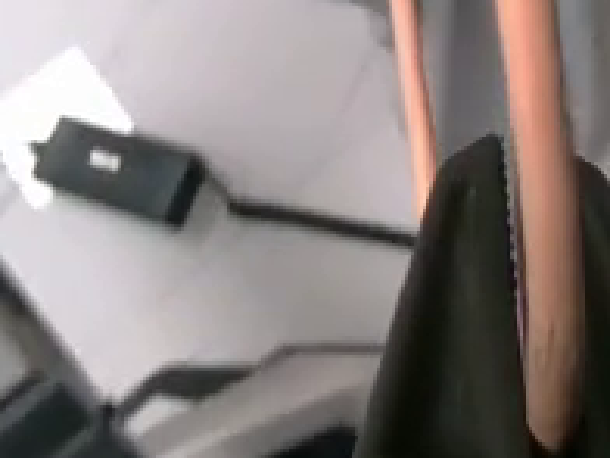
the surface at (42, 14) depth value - 1.434 meters
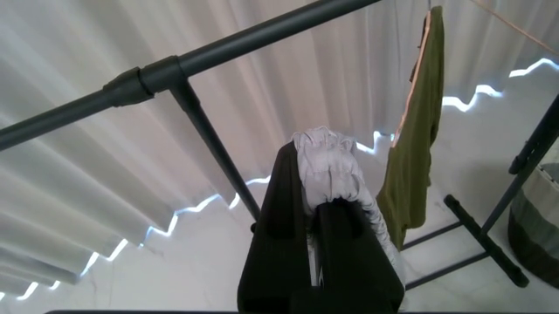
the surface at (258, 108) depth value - 1.250 meters
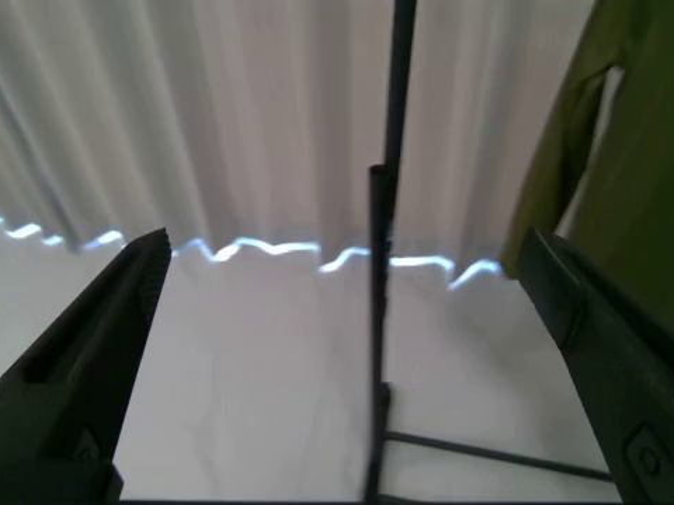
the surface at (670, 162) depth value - 0.503 meters
